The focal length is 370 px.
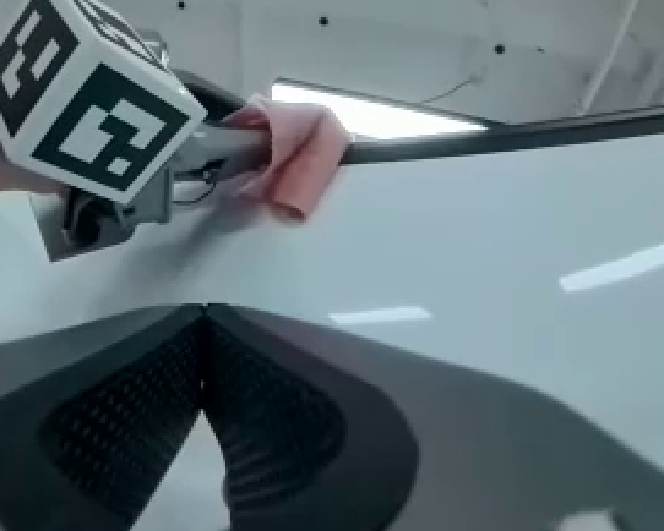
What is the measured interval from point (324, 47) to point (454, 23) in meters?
0.82

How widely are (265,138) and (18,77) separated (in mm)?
171

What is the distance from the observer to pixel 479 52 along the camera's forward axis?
1992 millimetres

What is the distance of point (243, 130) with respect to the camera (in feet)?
0.79

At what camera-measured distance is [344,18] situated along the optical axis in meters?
1.95

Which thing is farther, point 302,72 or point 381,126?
point 302,72

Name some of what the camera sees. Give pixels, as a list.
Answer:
- cloth [297, 152]

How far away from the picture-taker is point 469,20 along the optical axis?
5.957 feet

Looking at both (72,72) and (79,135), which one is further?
(79,135)

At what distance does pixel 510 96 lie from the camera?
2.19m

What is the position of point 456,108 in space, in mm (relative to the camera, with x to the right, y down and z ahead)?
(858, -950, 2342)

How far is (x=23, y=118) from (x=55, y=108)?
0.02 meters

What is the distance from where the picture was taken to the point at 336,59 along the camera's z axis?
2202 mm

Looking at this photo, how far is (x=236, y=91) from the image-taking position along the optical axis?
2.56 metres

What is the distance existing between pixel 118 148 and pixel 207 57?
9.005 ft

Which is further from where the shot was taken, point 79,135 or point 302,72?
point 302,72

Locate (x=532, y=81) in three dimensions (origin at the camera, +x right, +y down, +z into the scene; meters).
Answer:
(1.278, -0.982, 2.073)

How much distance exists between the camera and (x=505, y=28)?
179.1cm
